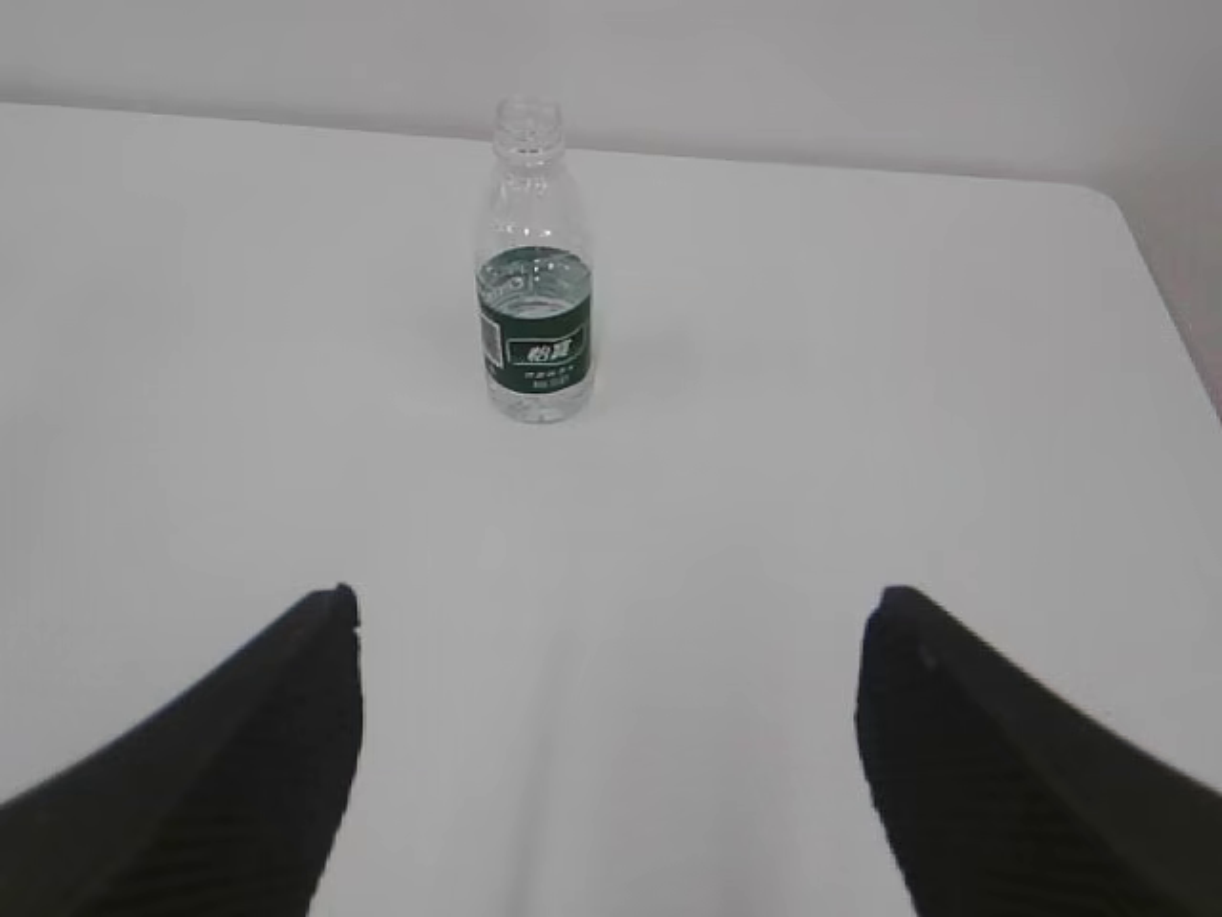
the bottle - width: 0.06 metres.
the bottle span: 0.17 metres.
